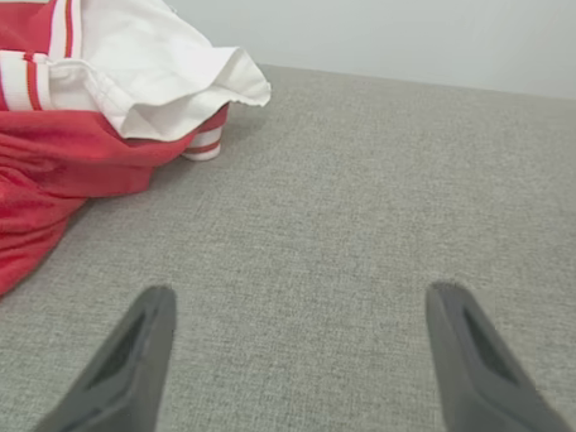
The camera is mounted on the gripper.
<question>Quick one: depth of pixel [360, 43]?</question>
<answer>The camera is 60.3 cm from pixel [360, 43].</answer>
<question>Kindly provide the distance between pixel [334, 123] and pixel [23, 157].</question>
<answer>Roughly 17.8 cm.</answer>
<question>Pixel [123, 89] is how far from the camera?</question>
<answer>Its depth is about 26.4 cm.</answer>
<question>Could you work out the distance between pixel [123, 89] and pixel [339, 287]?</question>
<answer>It comes to 12.4 cm.</answer>
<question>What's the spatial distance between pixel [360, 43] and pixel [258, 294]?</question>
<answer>Roughly 42.6 cm.</answer>
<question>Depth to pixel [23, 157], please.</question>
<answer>24.1 cm from the camera.</answer>
